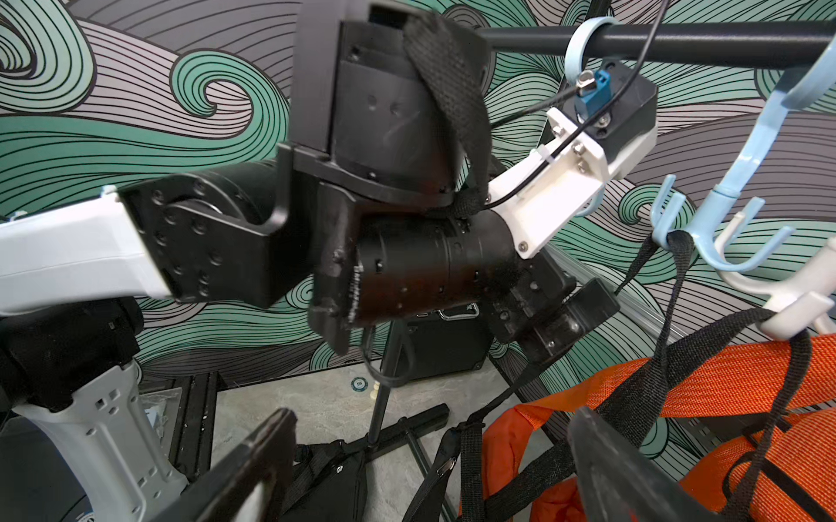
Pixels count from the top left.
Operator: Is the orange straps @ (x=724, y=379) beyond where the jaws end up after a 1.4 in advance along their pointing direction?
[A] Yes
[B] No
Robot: A
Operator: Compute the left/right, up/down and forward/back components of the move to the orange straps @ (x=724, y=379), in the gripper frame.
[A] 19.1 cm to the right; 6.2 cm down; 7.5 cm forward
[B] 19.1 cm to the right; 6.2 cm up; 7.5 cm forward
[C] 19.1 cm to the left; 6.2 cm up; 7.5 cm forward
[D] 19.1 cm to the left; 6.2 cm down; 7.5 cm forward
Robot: A
